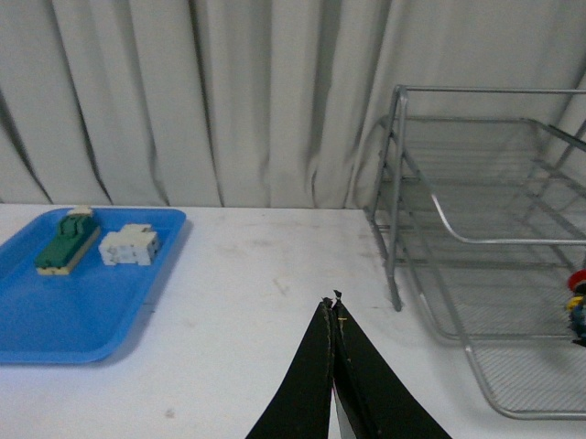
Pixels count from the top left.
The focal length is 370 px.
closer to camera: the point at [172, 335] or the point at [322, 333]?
The point at [322, 333]
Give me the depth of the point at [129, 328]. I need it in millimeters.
418 mm
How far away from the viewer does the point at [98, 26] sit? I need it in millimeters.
517 mm
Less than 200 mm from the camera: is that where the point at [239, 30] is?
Nope
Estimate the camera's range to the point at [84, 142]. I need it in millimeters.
635 mm
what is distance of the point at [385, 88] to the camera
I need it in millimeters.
574 mm
